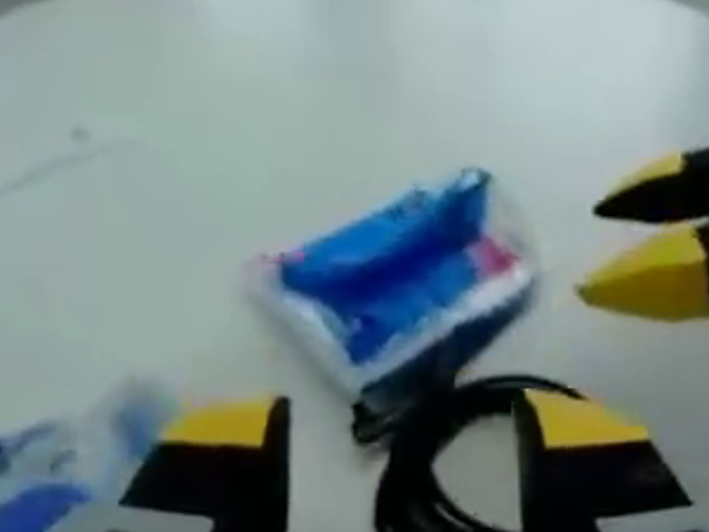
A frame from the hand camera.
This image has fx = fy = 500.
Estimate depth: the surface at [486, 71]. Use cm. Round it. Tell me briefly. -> The camera is separated from the surface at [486, 71] by 51 cm.
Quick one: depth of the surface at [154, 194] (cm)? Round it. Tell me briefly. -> From where the picture was taken, the surface at [154, 194] is about 31 cm away.
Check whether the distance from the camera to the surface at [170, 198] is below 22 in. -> Yes.
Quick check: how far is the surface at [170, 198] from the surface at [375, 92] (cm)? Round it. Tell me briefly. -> The distance of the surface at [170, 198] from the surface at [375, 92] is about 23 cm.
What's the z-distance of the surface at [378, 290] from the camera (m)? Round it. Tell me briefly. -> The range from the camera to the surface at [378, 290] is 0.24 m.
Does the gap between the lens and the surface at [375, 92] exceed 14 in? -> Yes.
